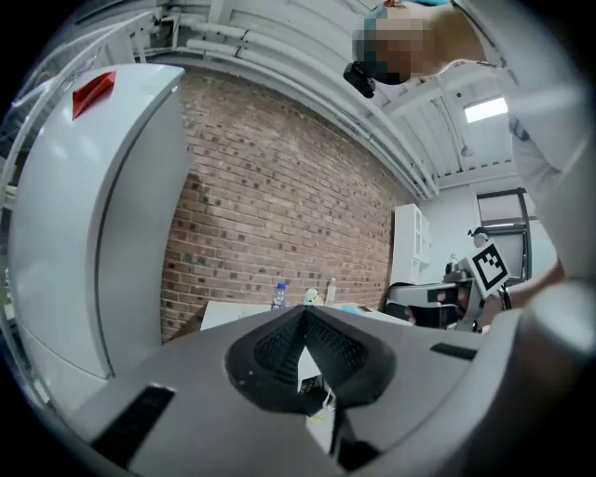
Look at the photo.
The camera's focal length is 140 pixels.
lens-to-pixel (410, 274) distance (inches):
50.7
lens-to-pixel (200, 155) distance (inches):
27.2
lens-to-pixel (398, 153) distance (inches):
54.6
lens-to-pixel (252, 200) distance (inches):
33.6
